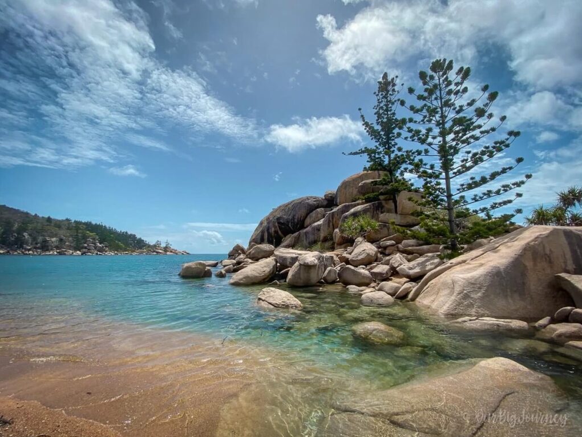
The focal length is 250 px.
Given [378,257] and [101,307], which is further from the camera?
[378,257]

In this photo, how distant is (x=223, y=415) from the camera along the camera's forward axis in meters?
3.53

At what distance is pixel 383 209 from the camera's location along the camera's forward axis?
27999 mm

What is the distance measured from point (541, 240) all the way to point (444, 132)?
1128 cm

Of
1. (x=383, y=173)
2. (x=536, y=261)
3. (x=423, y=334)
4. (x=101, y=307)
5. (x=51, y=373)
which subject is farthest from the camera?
(x=383, y=173)

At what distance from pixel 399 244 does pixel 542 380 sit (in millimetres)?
17378

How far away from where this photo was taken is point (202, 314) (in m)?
10.1

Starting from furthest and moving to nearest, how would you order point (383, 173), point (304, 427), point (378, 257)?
point (383, 173), point (378, 257), point (304, 427)

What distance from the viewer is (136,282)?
22.0m

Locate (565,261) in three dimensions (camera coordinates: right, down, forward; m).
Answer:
(9.91, 1.57, 9.14)

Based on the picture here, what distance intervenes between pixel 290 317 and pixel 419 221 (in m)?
19.7

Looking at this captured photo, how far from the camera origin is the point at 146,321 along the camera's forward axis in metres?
9.06

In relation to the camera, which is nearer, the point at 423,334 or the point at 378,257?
the point at 423,334

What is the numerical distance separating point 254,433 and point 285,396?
1.01 meters

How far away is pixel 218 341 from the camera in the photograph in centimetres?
697

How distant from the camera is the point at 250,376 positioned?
15.7 feet

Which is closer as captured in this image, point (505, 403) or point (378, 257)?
point (505, 403)

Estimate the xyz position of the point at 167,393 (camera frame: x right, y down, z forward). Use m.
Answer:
(-1.99, 2.83, 4.11)

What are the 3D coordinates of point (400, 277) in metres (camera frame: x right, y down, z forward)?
(6.60, 3.55, 15.31)

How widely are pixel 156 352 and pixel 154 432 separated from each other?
335 cm

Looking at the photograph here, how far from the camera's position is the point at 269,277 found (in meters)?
19.5

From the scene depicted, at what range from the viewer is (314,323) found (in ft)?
28.6

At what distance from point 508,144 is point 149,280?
98.6ft
